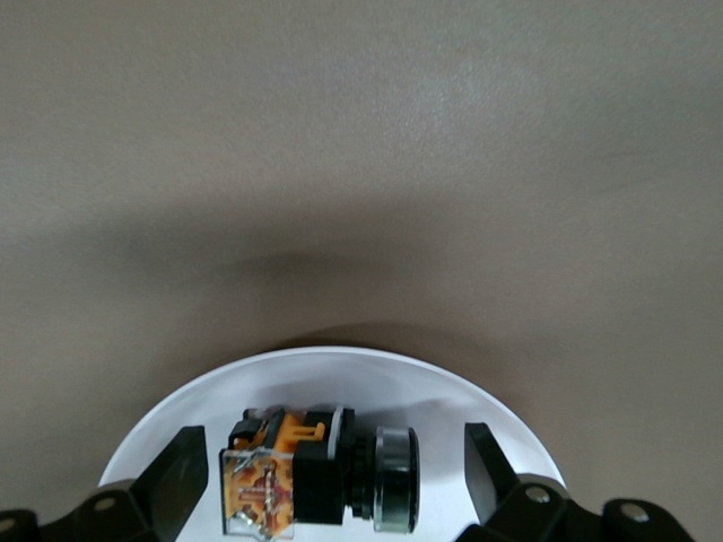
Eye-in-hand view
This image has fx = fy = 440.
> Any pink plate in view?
No
> I need the actual distance from pixel x=697, y=72 to pixel x=194, y=497, not the on-screen one. I need it in cm. Just the number.
21.7
> Report the depth value at pixel x=150, y=388. I need it in cm. Just the number.
16.9
> I need to know if the orange switch is closer than 20 centimeters to the camera.
Yes
> Is the dark round cap at less than 8 centimeters from the camera?
No
